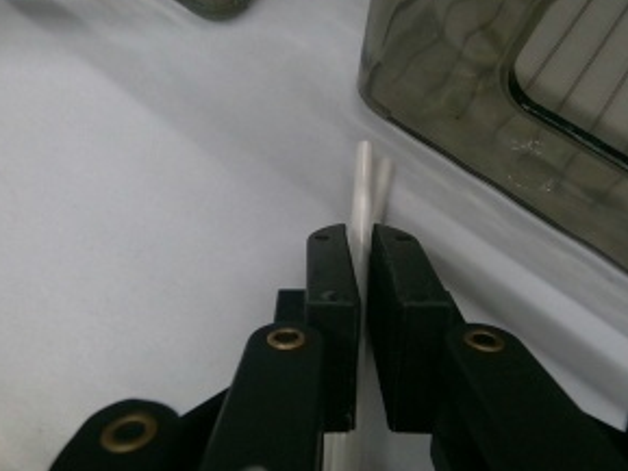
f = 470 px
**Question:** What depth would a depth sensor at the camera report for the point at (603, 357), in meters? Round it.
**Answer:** 0.11 m

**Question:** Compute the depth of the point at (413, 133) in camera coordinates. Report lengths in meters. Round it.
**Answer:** 0.12 m

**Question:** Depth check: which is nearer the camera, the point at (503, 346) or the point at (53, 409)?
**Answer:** The point at (503, 346)

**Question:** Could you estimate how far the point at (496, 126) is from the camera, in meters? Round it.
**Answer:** 0.10 m

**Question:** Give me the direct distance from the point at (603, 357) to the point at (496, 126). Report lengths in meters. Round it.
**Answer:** 0.06 m

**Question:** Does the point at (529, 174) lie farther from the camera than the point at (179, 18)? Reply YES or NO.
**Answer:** NO

